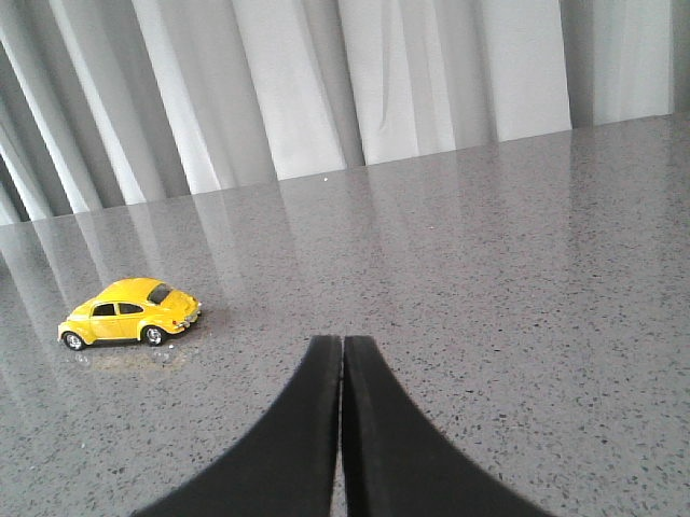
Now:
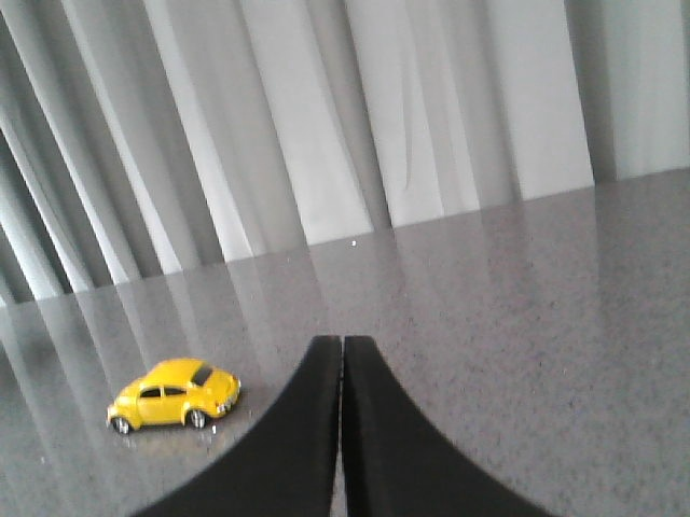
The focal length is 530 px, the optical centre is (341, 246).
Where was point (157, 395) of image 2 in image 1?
[112, 313]
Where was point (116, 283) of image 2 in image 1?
[76, 212]
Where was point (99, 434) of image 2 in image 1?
[50, 350]
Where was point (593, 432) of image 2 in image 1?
[557, 349]
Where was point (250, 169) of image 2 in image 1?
[220, 97]
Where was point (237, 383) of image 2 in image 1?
[197, 304]
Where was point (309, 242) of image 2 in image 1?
[280, 177]
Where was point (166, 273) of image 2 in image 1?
[129, 203]
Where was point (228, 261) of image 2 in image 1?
[194, 193]
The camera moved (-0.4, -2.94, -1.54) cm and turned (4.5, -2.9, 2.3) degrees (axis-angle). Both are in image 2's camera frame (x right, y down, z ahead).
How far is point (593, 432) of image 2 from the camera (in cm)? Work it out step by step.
In image 1: (557, 349)
Lens distortion: small
With the camera's turn undone = (557, 349) rotated by (-4.5, 2.9, -2.3) degrees = (598, 386)
Shift in y = 386 - 432 = -46 px
Pixels from centre = 386 - 246 = 140 px
Depth = (focal length * move down - pixels from centre * move ahead) / shift = (530 * (-2.94) - 140 * (-1.54)) / (-46) = (-1558.2 - (-215.6)) / (-46) = -1342.6 / (-46) = 29.2 cm
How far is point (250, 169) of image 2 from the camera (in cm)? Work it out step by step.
In image 1: (220, 97)
Lens distortion: small
With the camera's turn undone = (220, 97) rotated by (-4.5, 2.9, -2.3) degrees = (245, 147)
Shift in y = 147 - 169 = -22 px
Pixels from centre = 147 - 246 = -99 px
Depth = (focal length * move down - pixels from centre * move ahead) / shift = (530 * (-2.94) - (-99) * (-1.54)) / (-22) = (-1558.2 - 152.46) / (-22) = -1710.66 / (-22) = 77.8 cm
